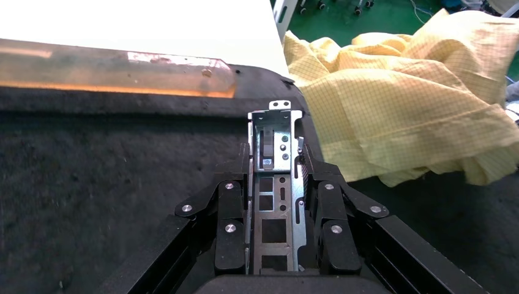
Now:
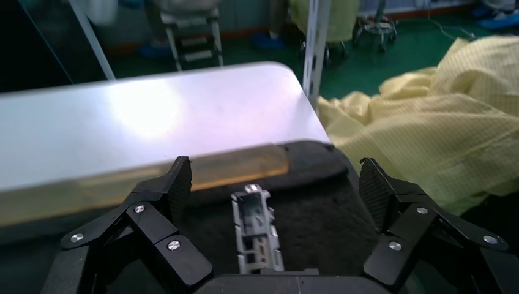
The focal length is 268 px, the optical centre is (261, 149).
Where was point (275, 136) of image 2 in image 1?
[228, 55]
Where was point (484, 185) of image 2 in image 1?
[428, 161]
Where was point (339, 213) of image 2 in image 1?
hidden
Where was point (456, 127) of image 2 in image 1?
[424, 95]
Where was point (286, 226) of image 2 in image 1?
[215, 163]
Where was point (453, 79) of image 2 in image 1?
[432, 46]
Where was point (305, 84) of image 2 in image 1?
[277, 6]
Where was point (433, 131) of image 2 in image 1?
[400, 94]
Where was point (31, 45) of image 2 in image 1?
out of view
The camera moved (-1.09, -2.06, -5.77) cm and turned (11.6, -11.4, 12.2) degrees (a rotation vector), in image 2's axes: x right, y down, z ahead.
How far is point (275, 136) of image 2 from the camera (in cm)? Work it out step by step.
Match in image 1: (228, 55)
Lens distortion: small
With the camera's turn undone = (228, 55) rotated by (-11.6, 11.4, -12.2) degrees = (269, 116)
Shift in y = 116 - 136 = -20 px
Pixels from centre = 116 - 149 = -33 px
Depth = (focal length · move down - pixels from centre · move ahead) / shift = (268 · (-2.06) - (-33) · (-5.77)) / (-20) = (-552.08 - 190.41) / (-20) = -742.49 / (-20) = 37.1 cm
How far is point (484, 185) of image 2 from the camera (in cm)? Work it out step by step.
Match in image 1: (428, 161)
Lens distortion: small
With the camera's turn undone = (428, 161) rotated by (-11.6, 11.4, -12.2) degrees = (522, 174)
Shift in x = 522 - 484 = 38 px
Pixels from centre = 522 - 261 = 261 px
Depth = (focal length · move right - pixels from centre · move ahead) / shift = (268 · (-1.09) - 261 · (-5.77)) / 38 = (-292.12 - (-1505.97)) / 38 = 1213.85 / 38 = 31.9 cm
